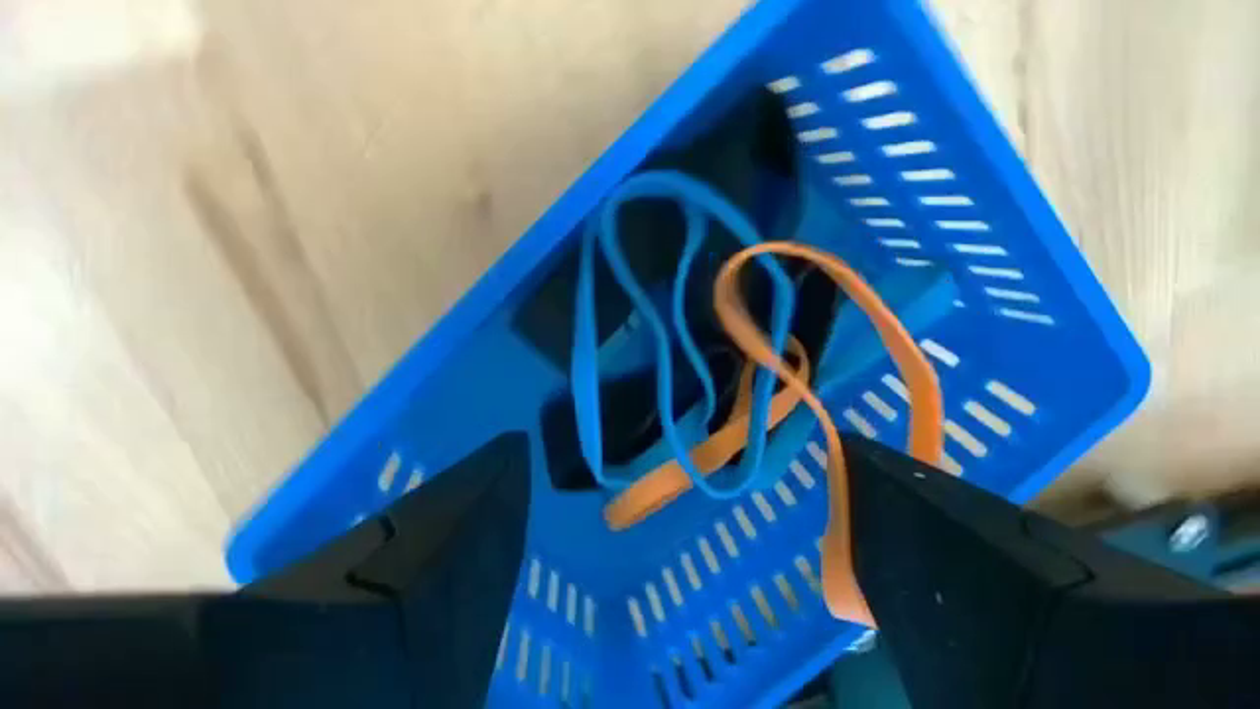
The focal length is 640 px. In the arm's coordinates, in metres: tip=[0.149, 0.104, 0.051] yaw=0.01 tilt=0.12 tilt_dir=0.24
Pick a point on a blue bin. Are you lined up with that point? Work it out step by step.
Blue bin: pixel (1024, 337)
Where the gripper would land: (654, 380)
Error right in the image ≈ 0.087 m
Error up in the image ≈ 0.008 m
Image right, in the arm's axes = (cos(yaw), sin(yaw)) = (cos(0.01), sin(0.01)) = (1.000, 0.010)
Image up, in the arm's axes = (-sin(yaw), cos(yaw)) = (-0.010, 1.000)
Move = error right × image right + error up × image up = 0.087 × (1.000, 0.010) + 0.008 × (-0.010, 1.000) = (0.087, 0.009) m
New position = tip + move = (0.149, 0.104) + (0.087, 0.009) = (0.236, 0.113) m
Length of the move = √(0.087² + 0.009²) = 0.087 m
Lined up (within 0.02 m)? 0.087 ≥ 0.02, so no
